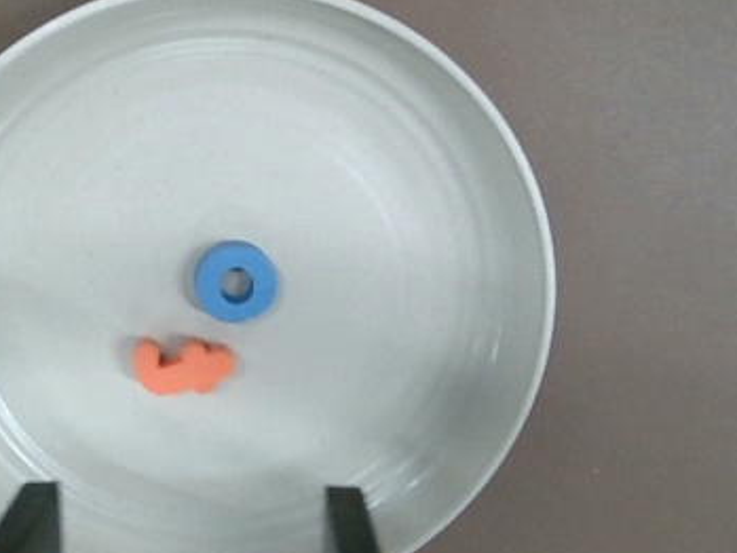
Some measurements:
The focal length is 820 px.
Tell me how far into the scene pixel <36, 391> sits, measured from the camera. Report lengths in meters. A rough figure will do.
Roughly 0.25 m from the viewpoint.
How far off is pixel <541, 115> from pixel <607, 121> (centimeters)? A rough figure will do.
~2 cm
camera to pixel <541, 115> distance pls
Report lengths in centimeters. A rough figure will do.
I'd estimate 27 cm.
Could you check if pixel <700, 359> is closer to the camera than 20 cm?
Nope
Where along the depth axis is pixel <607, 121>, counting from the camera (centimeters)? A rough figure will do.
About 27 cm.
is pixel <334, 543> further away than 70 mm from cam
Yep
